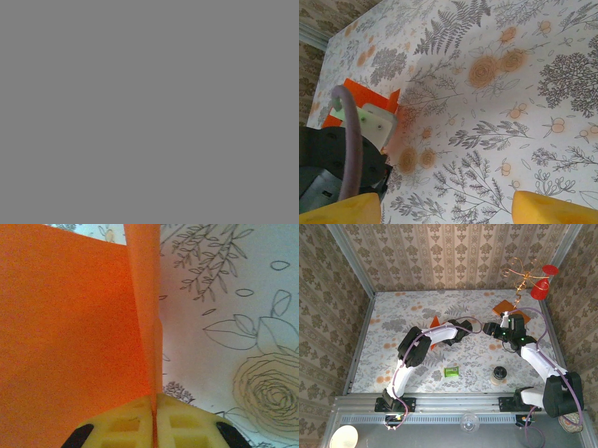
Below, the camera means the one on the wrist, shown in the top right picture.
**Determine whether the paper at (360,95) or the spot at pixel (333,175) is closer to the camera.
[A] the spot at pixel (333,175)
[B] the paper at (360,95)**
A

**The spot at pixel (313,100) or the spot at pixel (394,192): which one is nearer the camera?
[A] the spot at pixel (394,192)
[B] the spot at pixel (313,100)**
A

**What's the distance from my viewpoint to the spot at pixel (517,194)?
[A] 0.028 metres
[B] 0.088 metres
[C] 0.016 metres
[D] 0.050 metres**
B

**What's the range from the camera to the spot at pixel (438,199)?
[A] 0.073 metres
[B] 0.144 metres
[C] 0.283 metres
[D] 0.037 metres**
C

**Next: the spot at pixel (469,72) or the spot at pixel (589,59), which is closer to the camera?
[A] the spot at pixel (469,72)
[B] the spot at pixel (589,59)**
B

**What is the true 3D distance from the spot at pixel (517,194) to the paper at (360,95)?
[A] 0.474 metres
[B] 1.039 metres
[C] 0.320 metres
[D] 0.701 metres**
C

